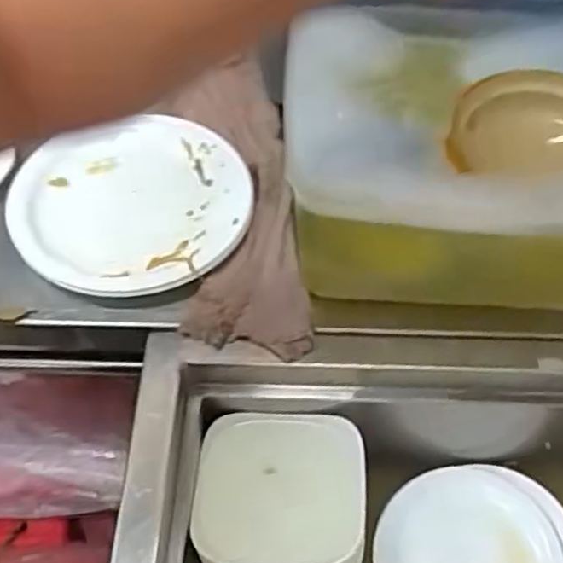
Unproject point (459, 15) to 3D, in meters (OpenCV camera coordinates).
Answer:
(0.168, -0.249, 0.658)

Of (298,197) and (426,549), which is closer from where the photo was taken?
(298,197)

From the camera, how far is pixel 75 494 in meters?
0.85

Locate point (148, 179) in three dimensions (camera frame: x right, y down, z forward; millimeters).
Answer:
(-135, -103, 728)

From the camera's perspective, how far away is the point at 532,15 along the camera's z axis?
2.116 ft

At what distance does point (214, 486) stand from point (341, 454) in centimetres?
12.0

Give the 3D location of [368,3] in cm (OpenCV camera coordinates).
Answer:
(8.1, -25.2, 64.7)

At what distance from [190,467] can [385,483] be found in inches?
8.18

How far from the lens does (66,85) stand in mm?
372

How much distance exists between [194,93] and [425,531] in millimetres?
532

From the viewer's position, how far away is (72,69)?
14.38 inches

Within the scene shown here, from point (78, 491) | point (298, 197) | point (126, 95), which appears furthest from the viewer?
point (78, 491)

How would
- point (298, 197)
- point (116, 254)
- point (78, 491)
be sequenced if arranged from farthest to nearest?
point (78, 491), point (116, 254), point (298, 197)

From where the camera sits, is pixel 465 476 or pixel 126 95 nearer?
pixel 126 95

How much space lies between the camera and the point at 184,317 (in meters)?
0.64

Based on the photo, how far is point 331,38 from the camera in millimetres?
622

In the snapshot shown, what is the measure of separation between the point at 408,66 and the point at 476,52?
0.07 metres

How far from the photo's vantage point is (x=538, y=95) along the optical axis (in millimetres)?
586

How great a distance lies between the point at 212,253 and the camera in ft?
2.20

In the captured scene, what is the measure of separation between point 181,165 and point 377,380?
306mm

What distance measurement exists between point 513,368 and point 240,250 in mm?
277

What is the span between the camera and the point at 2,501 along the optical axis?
85.5 cm

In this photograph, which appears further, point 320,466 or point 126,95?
point 320,466
